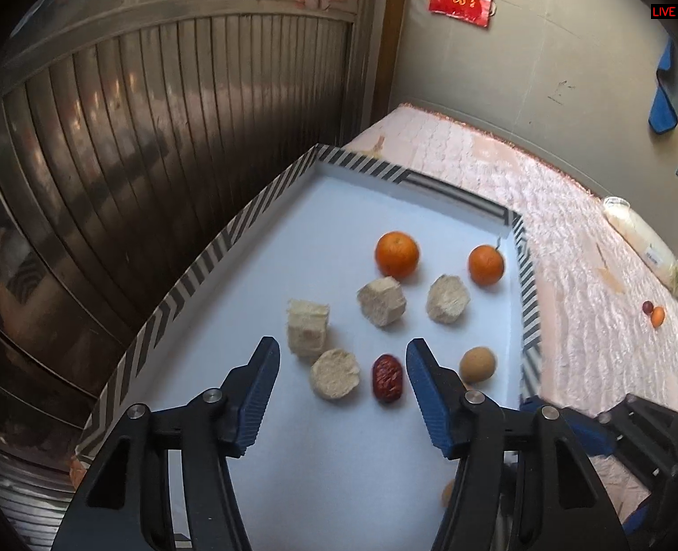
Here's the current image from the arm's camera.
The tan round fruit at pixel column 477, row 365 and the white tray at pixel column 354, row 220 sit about 16 cm from each other.
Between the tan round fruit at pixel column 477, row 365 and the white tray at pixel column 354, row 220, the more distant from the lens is the white tray.
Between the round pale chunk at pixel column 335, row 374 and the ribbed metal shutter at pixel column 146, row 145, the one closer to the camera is the round pale chunk.
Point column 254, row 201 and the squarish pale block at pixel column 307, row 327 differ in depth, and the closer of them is the squarish pale block at pixel column 307, row 327.
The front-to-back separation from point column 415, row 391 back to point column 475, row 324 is 8 cm.
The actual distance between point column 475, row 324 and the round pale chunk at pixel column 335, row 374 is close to 11 cm.
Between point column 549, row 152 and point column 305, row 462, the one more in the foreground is point column 305, row 462.
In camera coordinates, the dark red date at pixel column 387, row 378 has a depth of 14 cm.
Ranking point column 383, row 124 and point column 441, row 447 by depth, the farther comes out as point column 383, row 124.
